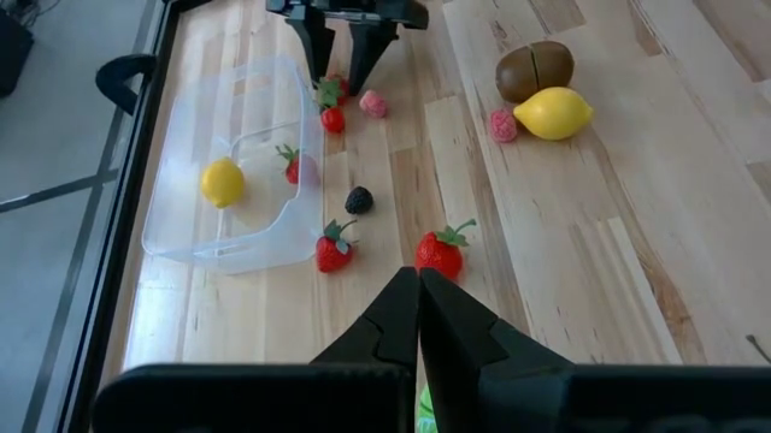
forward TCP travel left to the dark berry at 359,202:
23.8 cm
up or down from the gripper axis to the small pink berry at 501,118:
up
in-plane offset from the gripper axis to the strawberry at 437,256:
right: 2.6 cm and down: 7.1 cm
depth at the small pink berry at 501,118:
34.1 cm
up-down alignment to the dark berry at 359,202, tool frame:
down: 4.9 cm
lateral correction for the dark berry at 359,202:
left
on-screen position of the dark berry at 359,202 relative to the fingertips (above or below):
above
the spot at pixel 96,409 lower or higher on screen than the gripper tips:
lower
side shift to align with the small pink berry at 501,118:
right: 8.8 cm
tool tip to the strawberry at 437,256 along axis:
17.0 cm
